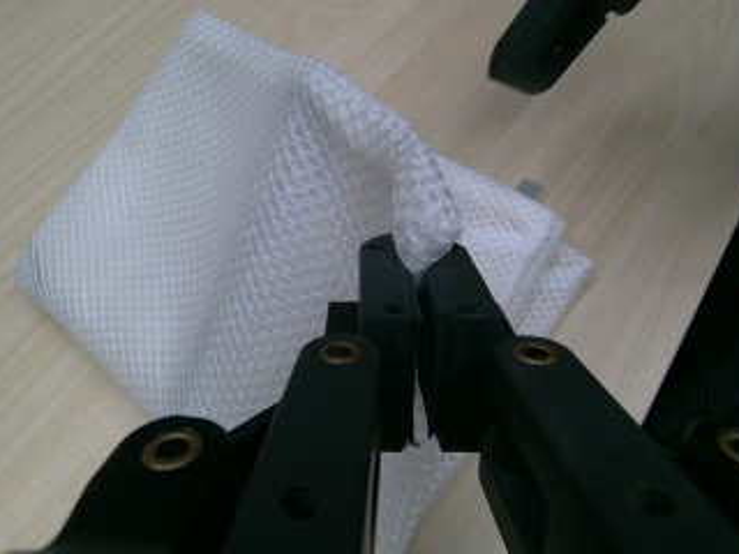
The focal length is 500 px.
Work out how much farther point (550, 167) lies from the camera than point (393, 167) does.
A) 139 millimeters
B) 262 millimeters
A) 139 millimeters
Which of point (576, 238) and point (382, 86) is the camera farther from?
A) point (382, 86)
B) point (576, 238)
A) point (382, 86)
Point (146, 21) and point (675, 208): which one is nearer to the camera?
A) point (675, 208)
B) point (146, 21)
A) point (675, 208)
